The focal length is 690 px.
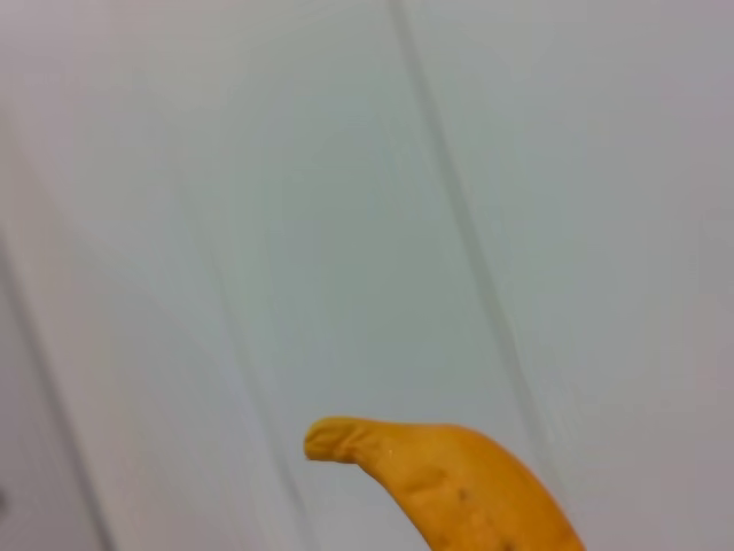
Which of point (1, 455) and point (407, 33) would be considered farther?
point (1, 455)

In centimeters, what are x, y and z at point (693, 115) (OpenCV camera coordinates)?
(17.5, -8.9, 38.5)

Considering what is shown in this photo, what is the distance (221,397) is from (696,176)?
605 mm

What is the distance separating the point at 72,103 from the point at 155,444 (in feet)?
1.57

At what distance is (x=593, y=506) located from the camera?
1.646 feet

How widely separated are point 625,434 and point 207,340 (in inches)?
19.88

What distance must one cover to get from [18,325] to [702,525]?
3.892 feet

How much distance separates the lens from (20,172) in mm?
1041

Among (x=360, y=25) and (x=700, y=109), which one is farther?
(x=360, y=25)

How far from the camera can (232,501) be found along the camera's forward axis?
2.903ft

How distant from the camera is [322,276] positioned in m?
0.64

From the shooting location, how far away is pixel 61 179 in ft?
3.11

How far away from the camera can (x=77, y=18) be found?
2.562 ft

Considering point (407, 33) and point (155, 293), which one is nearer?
point (407, 33)

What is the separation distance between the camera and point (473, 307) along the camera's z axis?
0.53m

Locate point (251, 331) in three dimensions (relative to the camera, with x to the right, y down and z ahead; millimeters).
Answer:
(-132, 57, 745)

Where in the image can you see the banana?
(459, 482)

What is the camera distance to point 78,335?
3.553ft
